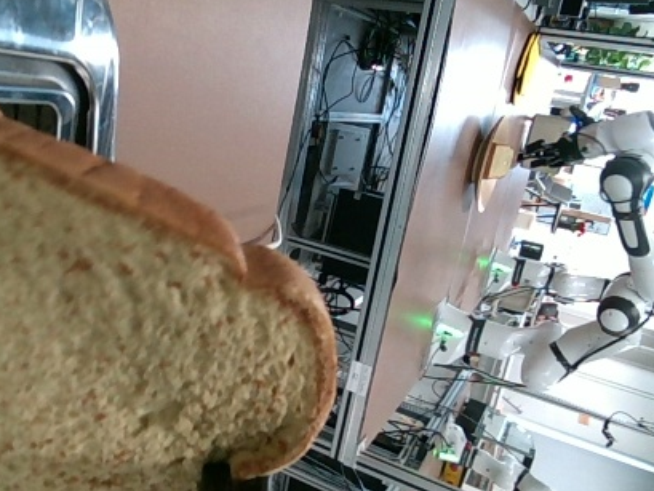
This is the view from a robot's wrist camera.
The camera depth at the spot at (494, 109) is 1.94m.
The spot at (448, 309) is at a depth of 2.06m.
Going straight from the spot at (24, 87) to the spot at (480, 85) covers 1.60m.
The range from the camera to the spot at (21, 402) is 0.14m.
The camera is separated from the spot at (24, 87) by 0.18m.
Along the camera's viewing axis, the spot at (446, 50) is 1.29m out.
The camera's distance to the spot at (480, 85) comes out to 1.66m.
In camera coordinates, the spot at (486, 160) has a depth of 1.91m.
